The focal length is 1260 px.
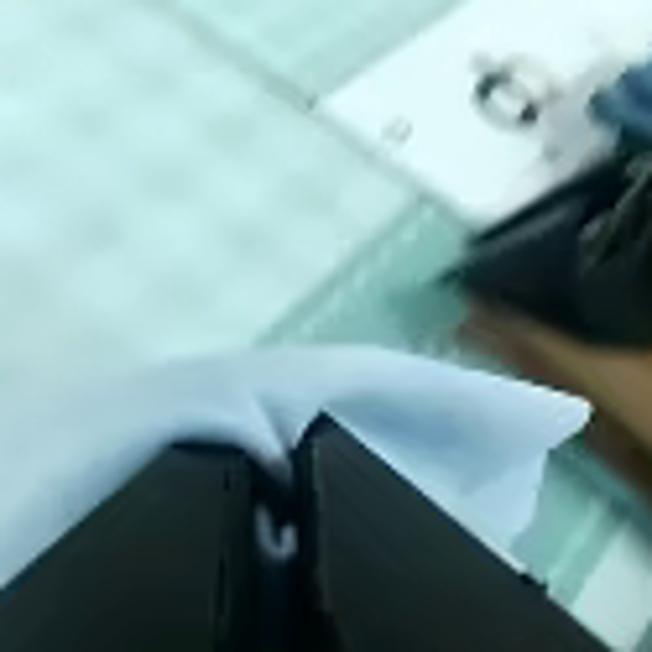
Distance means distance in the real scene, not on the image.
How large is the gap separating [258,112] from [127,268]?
0.196 meters

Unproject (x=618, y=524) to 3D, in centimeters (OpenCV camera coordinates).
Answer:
(18.8, 12.8, 82.0)

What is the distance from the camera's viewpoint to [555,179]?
1023 mm

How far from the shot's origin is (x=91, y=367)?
768 millimetres

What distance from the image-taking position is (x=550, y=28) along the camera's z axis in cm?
115.4

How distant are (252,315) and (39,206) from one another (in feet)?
0.530

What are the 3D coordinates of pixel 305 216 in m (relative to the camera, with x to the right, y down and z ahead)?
(-0.015, -0.079, 0.903)

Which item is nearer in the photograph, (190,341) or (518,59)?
(190,341)

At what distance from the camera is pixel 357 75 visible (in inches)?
40.20

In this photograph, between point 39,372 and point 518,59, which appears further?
point 518,59

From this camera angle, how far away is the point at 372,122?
0.991 m

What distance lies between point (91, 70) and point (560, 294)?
1.274ft

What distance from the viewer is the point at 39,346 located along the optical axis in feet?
2.510

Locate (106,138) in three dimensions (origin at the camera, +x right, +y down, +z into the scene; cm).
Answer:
(-15.7, -13.5, 89.1)

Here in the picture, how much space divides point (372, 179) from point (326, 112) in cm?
7.4

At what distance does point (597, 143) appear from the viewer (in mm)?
1071

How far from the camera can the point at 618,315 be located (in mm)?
772

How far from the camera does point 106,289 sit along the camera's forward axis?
80.9cm

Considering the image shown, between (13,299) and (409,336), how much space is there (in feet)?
0.879

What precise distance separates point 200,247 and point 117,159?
0.307ft
